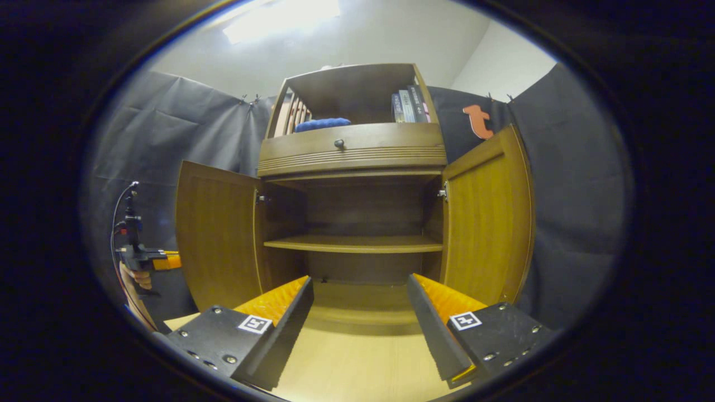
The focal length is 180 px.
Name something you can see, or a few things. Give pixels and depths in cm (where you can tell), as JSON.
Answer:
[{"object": "shoe cabinet", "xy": [357, 223], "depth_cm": 85.0}, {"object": "worktop", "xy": [357, 363]}]

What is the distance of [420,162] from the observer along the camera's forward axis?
42.7 cm

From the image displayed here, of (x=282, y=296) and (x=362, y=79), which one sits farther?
(x=362, y=79)

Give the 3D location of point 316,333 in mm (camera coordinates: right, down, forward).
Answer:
(-135, 468, 426)

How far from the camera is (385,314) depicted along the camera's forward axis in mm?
551

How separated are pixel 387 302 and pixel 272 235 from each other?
21.62 inches

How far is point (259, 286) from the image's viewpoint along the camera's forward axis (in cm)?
45.8

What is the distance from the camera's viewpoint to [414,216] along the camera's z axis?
0.83 metres

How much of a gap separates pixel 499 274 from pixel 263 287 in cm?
62.6

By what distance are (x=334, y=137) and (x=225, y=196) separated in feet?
1.16

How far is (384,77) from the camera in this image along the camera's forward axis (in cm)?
62.1

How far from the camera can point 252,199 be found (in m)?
0.47

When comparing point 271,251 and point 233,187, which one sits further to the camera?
point 271,251

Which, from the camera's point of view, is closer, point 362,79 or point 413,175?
point 413,175

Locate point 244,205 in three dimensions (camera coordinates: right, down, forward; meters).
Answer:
(-0.322, 0.001, 0.437)

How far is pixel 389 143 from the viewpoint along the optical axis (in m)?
0.45

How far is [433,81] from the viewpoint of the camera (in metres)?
1.75

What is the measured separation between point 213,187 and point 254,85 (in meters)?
2.06
